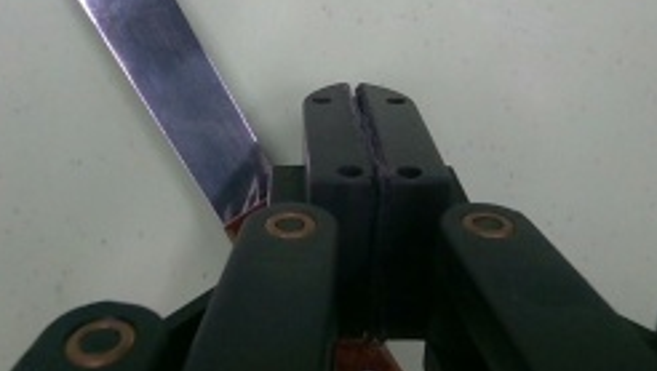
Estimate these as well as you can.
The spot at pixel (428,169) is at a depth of 3.1 inches.
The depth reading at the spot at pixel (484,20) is 4.7 inches.
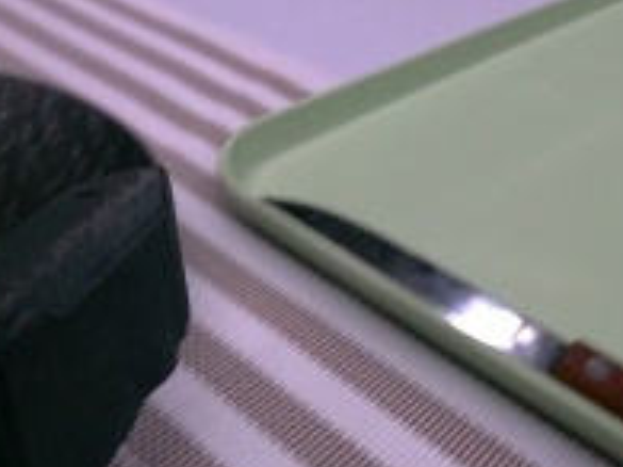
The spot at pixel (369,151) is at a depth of 9.8 inches.
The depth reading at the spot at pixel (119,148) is 8.4 inches.
